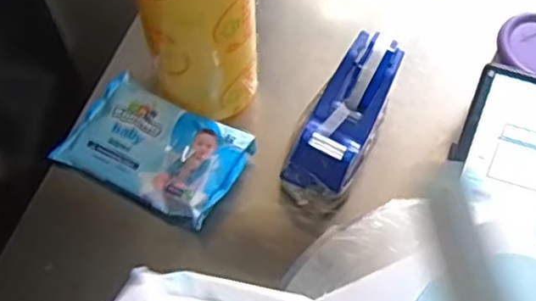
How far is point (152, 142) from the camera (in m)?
0.63
